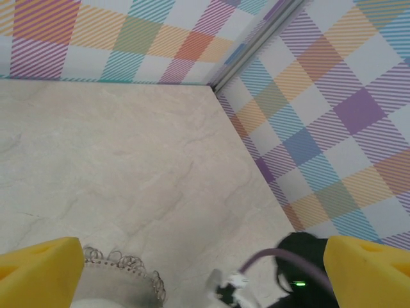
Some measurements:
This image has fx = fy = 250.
how much farther is pixel (191,146) compared to pixel (18,81)
Report lengths in centimetres.
18.6 cm.
how much farther is pixel (296,161) compared to pixel (350,273)
Report lengths in centimetres.
68.8 cm.
For this image, determine the depth of pixel (264,259). Report lengths in centimetres.
59.5 cm.
camera to pixel (147,151) distance pls
Report lengths in centimetres.
55.4 cm.
distance from camera to pixel (223,226)? Report lengths in centimetres.
57.4 cm.
How far does pixel (191,146) sit from pixel (350,273)? Report lengths in centimetres.
57.6 cm.
